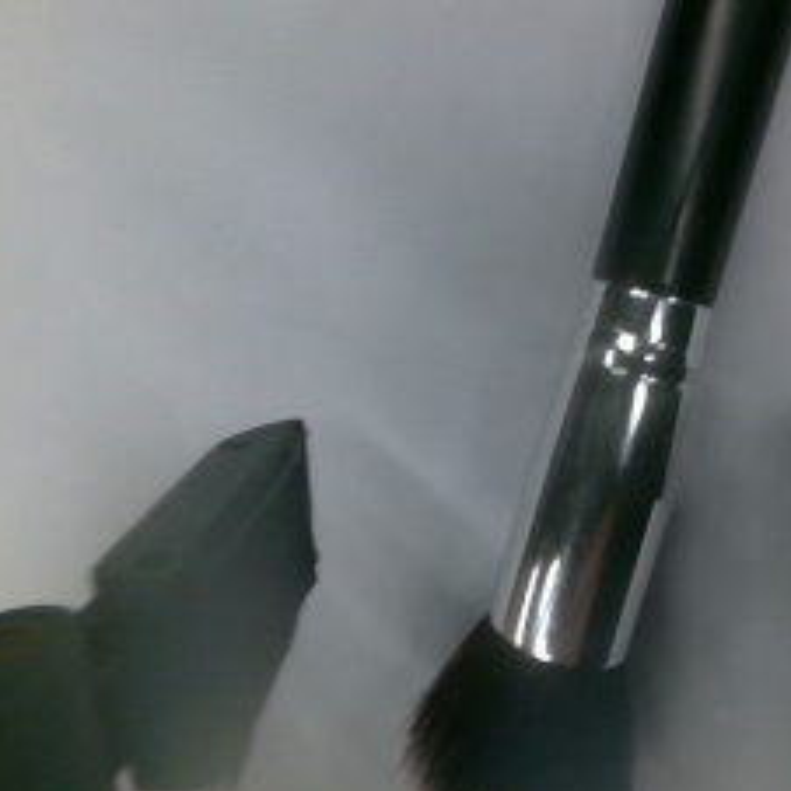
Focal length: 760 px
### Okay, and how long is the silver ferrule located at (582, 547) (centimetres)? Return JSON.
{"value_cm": 5.0}

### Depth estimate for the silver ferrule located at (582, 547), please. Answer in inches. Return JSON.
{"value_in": 4.0}

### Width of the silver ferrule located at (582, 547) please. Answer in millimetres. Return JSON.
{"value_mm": 18}

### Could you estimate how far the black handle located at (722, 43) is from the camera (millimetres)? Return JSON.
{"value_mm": 90}

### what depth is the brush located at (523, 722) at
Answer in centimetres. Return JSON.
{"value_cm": 10.1}

